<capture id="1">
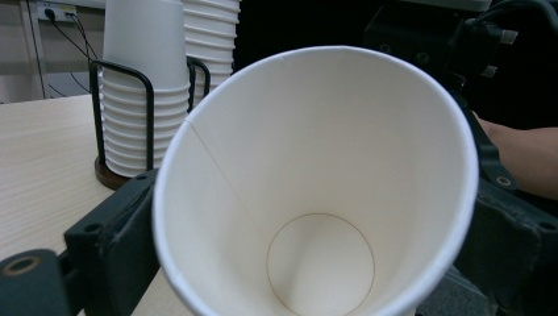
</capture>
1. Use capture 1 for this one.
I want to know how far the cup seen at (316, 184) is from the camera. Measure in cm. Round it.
12
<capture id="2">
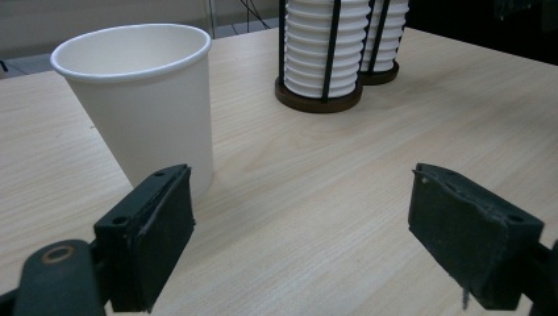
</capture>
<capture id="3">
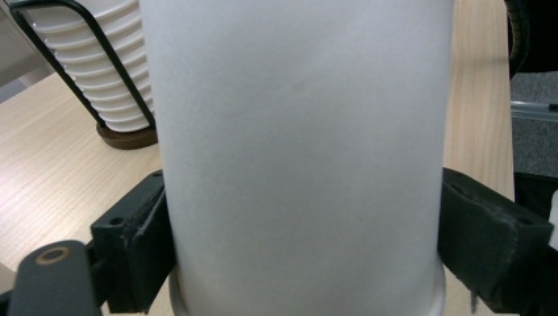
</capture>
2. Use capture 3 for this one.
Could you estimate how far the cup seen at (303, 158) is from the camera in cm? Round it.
5
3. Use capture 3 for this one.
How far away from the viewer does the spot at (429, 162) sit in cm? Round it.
6
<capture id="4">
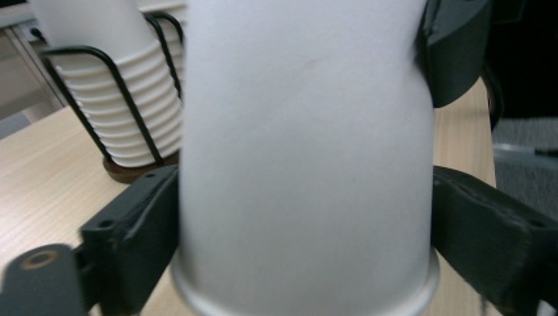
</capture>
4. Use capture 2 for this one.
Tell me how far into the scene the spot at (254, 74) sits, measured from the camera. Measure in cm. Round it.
40
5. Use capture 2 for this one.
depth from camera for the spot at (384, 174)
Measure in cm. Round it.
24
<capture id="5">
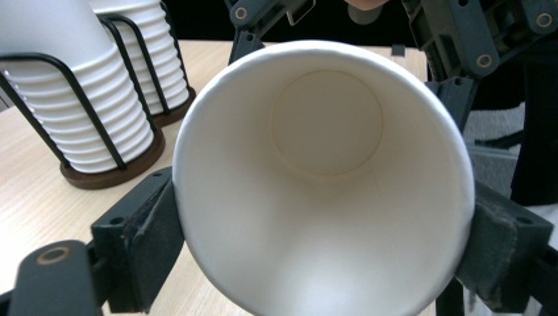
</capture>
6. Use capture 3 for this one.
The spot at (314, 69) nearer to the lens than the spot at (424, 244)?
yep
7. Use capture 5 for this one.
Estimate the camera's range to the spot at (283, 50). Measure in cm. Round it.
6
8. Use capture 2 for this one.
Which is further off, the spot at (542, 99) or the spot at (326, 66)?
spot at (542, 99)
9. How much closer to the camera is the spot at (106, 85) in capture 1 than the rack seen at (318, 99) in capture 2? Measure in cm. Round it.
5
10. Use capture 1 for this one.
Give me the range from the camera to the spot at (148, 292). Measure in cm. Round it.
21
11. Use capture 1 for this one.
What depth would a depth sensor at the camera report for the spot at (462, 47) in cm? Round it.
14
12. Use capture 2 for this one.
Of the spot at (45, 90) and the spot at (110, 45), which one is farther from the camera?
spot at (45, 90)
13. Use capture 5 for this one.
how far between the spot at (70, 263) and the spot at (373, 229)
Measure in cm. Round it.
8
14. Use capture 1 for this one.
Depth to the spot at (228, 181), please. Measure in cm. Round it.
10
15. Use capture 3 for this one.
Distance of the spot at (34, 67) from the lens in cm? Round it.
141
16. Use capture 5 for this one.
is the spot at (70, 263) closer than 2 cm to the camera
nope
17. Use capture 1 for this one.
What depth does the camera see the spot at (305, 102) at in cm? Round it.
9
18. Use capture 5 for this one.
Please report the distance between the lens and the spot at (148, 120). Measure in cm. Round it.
31
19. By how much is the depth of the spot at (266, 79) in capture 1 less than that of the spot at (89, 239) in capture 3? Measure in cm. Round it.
12
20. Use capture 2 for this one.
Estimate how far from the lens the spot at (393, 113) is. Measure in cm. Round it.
32
